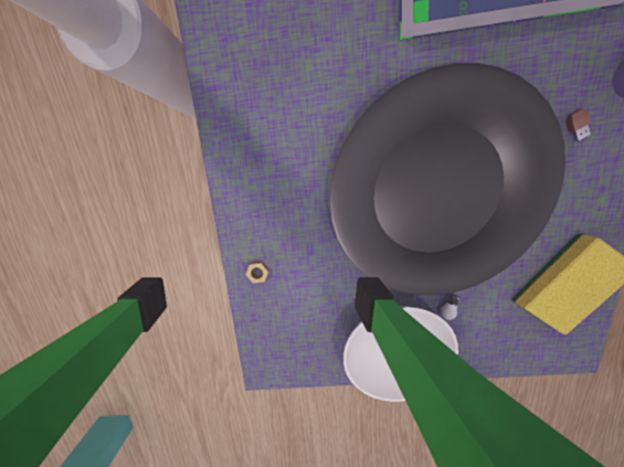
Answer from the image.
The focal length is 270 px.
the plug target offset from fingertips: right: 327 mm, up: 92 mm, forward: 211 mm
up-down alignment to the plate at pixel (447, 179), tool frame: up: 34 mm
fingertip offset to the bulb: right: 228 mm, down: 127 mm, forward: 203 mm
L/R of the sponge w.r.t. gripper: right
